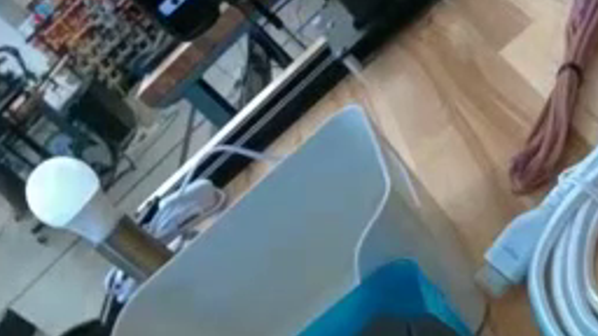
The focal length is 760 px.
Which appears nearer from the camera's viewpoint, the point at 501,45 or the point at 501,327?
the point at 501,327

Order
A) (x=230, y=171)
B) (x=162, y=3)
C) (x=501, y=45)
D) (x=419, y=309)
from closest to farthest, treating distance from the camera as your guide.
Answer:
(x=419, y=309) → (x=501, y=45) → (x=162, y=3) → (x=230, y=171)

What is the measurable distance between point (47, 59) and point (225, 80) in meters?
3.794

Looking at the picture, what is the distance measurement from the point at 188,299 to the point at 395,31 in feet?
1.225

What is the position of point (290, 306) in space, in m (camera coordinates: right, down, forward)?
(-0.004, 0.086, 0.462)

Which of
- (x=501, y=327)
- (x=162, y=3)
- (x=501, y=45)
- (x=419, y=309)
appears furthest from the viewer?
(x=162, y=3)

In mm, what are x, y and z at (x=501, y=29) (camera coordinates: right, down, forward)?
(148, -101, 552)

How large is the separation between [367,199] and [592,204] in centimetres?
14.5

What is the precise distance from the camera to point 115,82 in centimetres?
565.2

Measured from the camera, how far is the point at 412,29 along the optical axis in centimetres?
69.6

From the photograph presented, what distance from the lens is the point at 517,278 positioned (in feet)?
1.085

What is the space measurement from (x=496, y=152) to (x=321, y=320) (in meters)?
0.180

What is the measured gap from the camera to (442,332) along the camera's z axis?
0.314 ft

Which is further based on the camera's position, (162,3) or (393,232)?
(162,3)

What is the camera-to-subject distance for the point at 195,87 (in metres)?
1.826

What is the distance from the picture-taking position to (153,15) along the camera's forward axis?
583 millimetres

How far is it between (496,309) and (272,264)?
15.6 cm

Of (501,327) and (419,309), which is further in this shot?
(501,327)

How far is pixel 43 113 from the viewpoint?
537.0cm

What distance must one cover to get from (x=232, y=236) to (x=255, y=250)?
16 mm

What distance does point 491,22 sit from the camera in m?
0.574

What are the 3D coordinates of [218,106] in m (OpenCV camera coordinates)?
(-0.189, -0.144, 1.849)

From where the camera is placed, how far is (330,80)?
748 millimetres
